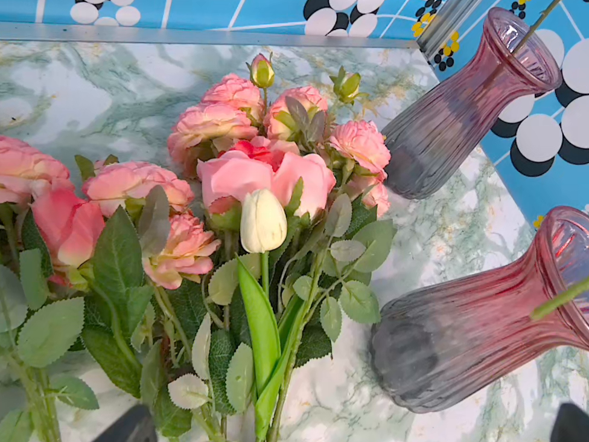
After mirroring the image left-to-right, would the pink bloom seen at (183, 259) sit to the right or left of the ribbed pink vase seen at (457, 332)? Right.
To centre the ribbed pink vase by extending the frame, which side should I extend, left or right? Right.
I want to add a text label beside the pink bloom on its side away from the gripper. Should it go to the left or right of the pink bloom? Left.
